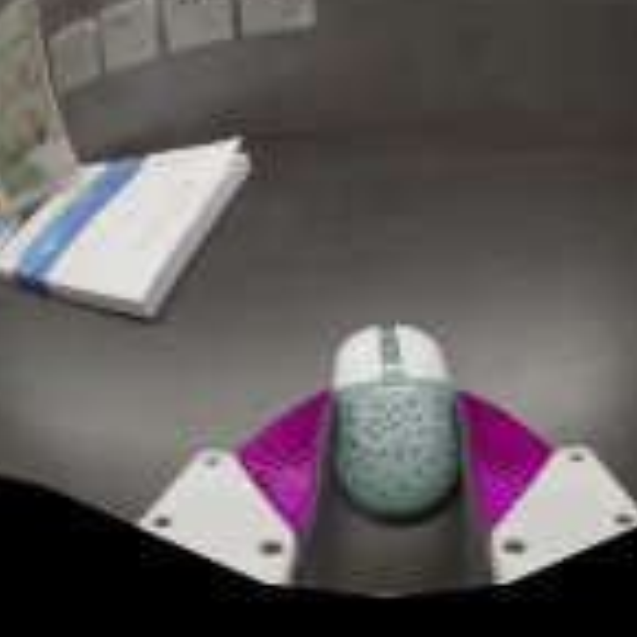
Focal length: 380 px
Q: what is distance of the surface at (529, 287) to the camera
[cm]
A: 25
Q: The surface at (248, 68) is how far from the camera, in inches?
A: 15
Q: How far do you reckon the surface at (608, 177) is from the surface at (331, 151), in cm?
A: 34
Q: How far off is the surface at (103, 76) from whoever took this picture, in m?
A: 0.38
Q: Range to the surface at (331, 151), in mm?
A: 425
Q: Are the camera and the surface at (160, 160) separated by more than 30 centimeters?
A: Yes
